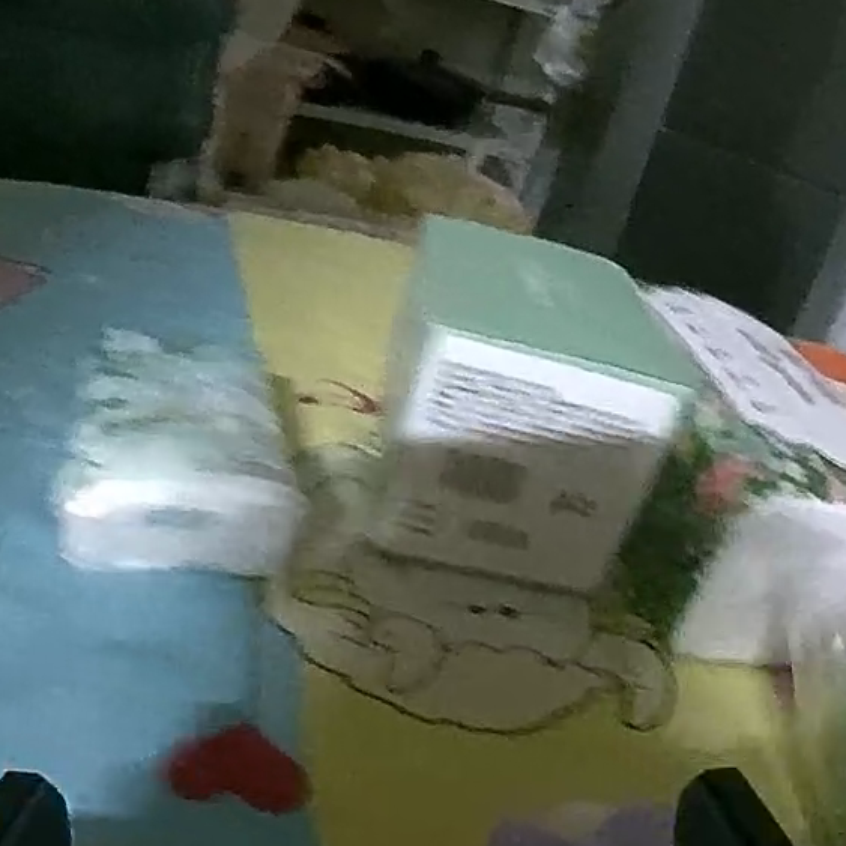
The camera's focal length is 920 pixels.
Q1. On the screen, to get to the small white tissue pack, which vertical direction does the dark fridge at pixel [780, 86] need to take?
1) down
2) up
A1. 1)

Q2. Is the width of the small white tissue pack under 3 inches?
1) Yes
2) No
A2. 1)

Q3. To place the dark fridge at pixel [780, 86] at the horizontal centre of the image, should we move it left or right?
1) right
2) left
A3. 2)

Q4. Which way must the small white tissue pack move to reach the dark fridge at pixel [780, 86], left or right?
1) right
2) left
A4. 1)

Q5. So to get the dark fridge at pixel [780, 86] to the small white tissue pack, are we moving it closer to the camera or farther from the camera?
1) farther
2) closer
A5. 2)

